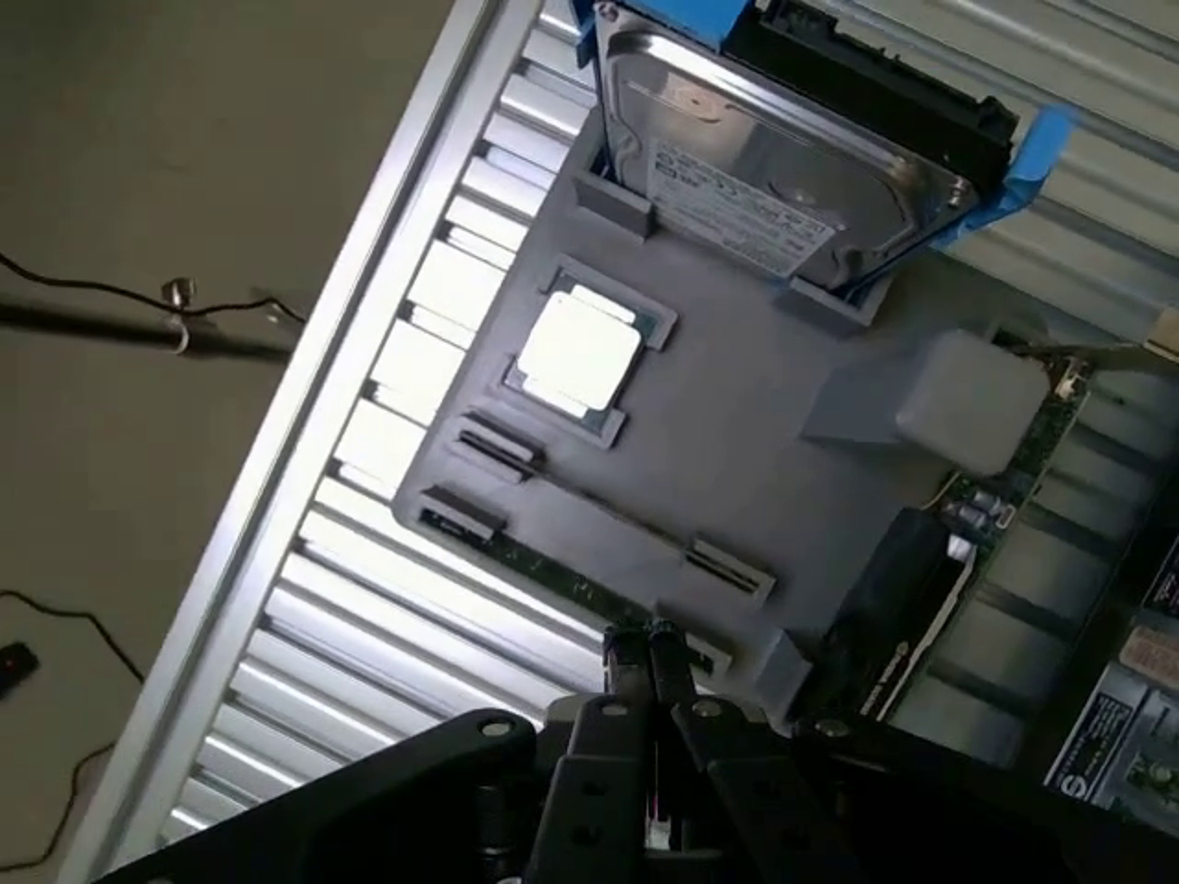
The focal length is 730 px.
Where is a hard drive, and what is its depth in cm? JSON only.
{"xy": [800, 151], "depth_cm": 17.4}
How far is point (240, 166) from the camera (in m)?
1.257
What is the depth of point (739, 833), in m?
0.077
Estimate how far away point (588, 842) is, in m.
0.076
